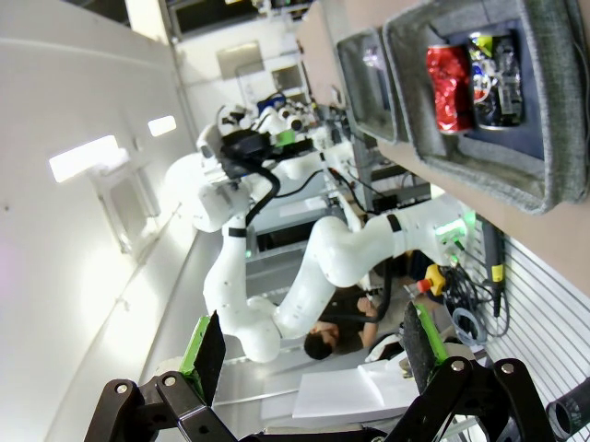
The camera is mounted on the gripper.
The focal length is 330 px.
Input: Give me the direct distance from the cans at (495,81) to the point at (128,368).
a) 2.5 m
b) 5.0 m
Output: a)
Input: Give an estimate of the distance between the point at (140,180) and the point at (519,289).
a) 3.1 m
b) 1.5 m
c) 6.3 m
Output: a)
Input: Can you tell if the cans at (495,81) is more than 0.1 m away from the camera?
a) Yes
b) No
Output: a)
Input: Give me the direct distance from the point at (273,26) to the point at (145,291).
a) 7.2 m
b) 4.3 m
Output: b)
